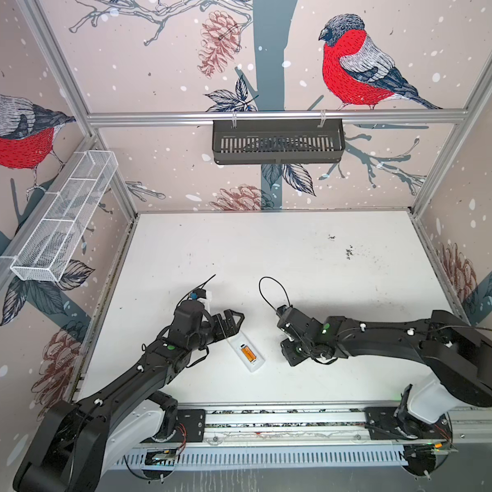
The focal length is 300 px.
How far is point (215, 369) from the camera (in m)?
0.860
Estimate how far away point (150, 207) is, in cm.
128.9
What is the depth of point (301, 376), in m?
0.826
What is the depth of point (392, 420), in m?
0.743
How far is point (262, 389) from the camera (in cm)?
81.2
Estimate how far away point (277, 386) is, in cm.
80.6
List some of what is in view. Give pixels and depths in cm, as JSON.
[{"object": "white wire mesh basket", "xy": [45, 253], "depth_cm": 72.4}]
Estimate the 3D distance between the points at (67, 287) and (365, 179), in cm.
110.6
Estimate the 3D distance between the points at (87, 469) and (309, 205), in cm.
107.6
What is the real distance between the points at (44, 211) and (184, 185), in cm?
53.6
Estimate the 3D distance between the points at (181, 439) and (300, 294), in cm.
52.0
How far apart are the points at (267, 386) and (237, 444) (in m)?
0.150
